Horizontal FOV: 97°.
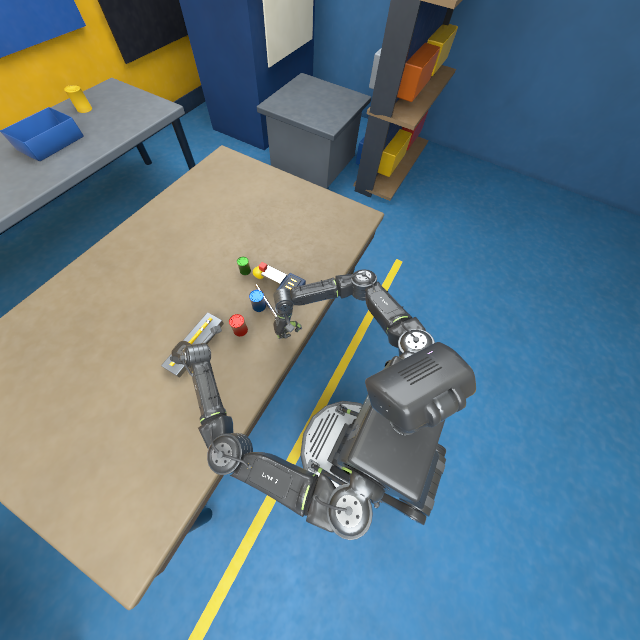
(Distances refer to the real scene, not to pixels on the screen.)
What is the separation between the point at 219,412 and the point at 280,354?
466mm

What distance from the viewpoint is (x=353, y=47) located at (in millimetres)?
3017

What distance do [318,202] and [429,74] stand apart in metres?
1.757

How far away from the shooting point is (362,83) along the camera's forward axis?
3.233 meters

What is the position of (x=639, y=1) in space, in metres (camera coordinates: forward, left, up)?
(2.009, -2.278, 2.271)

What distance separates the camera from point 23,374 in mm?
1085

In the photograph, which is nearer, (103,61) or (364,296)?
(364,296)

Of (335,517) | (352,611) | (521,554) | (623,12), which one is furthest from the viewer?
(623,12)

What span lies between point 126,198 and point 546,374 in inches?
150.40

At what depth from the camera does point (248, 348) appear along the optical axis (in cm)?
118.7

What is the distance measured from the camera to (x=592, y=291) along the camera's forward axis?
243.4cm

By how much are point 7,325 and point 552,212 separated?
4.209m

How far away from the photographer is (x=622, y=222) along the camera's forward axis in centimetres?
287.3

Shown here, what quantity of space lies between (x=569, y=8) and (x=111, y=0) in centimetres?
363.4

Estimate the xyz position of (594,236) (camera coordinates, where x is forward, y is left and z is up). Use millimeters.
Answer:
(2754, -2683, 816)

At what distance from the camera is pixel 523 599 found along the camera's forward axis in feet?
4.794

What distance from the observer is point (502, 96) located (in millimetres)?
2742

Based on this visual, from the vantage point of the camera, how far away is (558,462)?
1779 mm

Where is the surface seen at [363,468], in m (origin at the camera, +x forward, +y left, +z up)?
(0.597, -0.092, -0.315)

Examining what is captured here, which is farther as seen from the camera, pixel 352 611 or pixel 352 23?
pixel 352 23

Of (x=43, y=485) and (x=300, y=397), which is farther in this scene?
(x=300, y=397)

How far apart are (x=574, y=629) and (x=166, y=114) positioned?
13.135 ft

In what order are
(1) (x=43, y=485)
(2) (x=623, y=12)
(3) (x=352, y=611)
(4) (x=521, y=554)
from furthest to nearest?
(2) (x=623, y=12), (4) (x=521, y=554), (3) (x=352, y=611), (1) (x=43, y=485)
